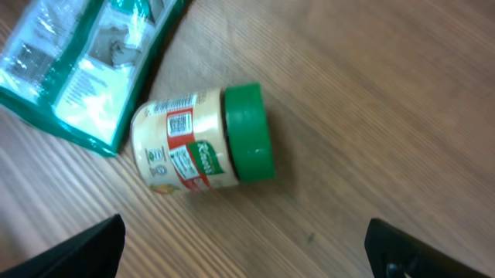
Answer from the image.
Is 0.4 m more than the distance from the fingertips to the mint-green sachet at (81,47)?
yes
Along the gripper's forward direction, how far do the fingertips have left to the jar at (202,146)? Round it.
around 6 cm
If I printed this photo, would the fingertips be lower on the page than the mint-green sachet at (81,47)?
yes
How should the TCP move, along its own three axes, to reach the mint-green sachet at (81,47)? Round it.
left by 14 cm, up by 5 cm and forward by 16 cm
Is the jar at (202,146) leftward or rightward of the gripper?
left
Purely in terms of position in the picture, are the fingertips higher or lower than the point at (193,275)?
higher
